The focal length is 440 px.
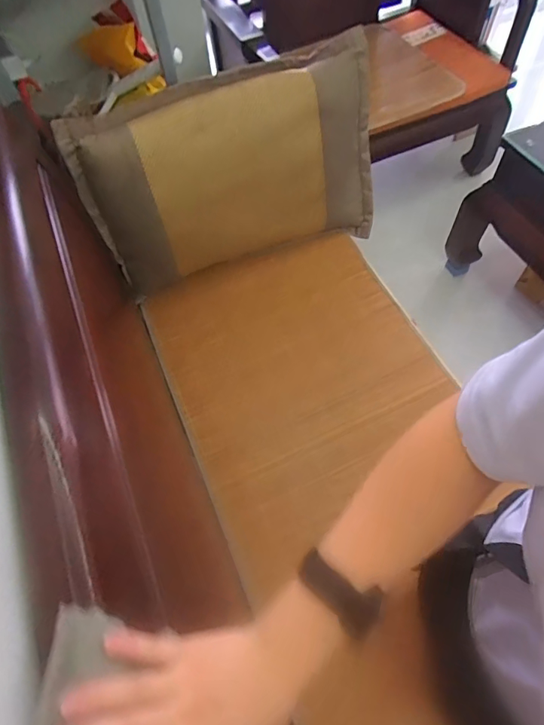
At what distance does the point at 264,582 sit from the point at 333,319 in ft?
1.982

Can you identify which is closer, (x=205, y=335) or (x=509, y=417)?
(x=509, y=417)

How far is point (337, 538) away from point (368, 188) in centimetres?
108.1

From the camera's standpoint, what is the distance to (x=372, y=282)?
1142 mm

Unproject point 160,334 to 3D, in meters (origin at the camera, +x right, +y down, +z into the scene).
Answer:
(-0.271, -0.069, 1.074)

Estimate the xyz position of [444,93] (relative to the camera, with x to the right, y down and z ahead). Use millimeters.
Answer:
(586, -916, 1498)

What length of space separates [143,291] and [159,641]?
0.925 m

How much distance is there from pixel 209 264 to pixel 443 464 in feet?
3.108

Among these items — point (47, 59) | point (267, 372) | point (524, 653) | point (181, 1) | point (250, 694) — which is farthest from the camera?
point (181, 1)

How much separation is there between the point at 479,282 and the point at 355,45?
0.993 meters

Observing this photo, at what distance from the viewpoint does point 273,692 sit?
0.285 m

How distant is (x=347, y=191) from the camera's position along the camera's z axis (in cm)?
116.9

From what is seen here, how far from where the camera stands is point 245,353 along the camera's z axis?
40.44 inches

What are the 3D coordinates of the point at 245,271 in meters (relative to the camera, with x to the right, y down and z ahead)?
(-0.069, -0.234, 1.133)

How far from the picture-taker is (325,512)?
83.2cm

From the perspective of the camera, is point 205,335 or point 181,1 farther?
point 181,1

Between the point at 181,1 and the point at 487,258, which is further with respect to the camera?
the point at 487,258

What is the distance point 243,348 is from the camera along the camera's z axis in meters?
1.031

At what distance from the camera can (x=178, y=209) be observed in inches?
40.35

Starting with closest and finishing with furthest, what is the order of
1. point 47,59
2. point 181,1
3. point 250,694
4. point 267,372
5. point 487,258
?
point 250,694, point 267,372, point 47,59, point 181,1, point 487,258

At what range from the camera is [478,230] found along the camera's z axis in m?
1.484

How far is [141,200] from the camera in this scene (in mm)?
978

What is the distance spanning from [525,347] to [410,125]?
1.497m
